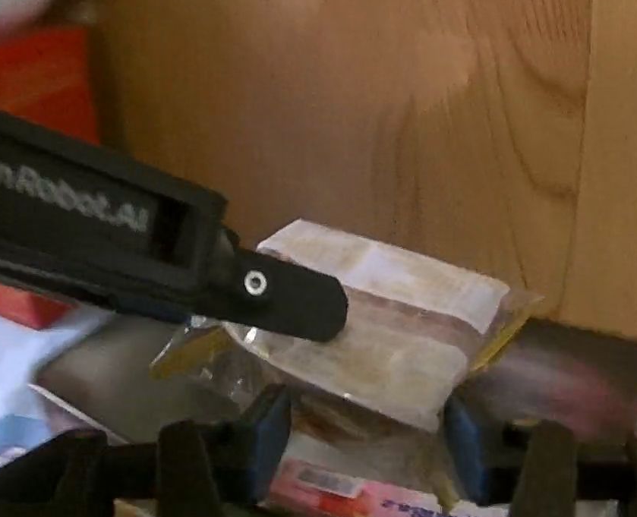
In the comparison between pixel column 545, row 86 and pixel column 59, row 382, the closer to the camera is pixel column 59, row 382.
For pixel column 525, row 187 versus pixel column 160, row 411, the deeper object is pixel column 525, row 187.
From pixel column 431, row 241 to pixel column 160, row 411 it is 20 cm.
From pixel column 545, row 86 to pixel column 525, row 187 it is 6 cm.
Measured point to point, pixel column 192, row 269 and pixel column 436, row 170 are 21 cm apart.
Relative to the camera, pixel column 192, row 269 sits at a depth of 11 cm.
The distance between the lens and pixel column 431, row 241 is 32 cm.
